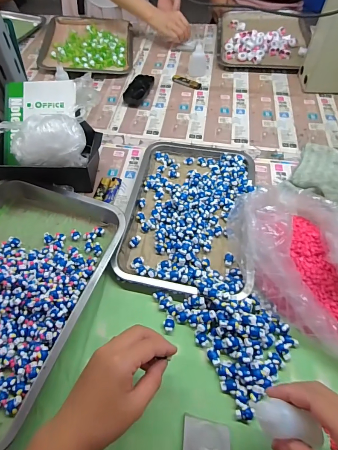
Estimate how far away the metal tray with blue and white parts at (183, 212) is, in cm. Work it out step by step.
Edges: (180, 143), (180, 294)
True span ≈ 26.3 cm
Span in the image = 294 - 143 = 151 px
Focal length ≈ 300 px
Depth = focal length × true span / span in the image = 300 × 26.3 / 151 = 52.3 cm
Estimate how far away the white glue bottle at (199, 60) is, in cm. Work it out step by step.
Edges: (199, 41), (193, 77)
True span ≈ 9.6 cm
Span in the image = √((199 - 193)² + (77 - 41)²) = 36 px
Depth = focal length × true span / span in the image = 300 × 9.6 / 36 = 80.0 cm
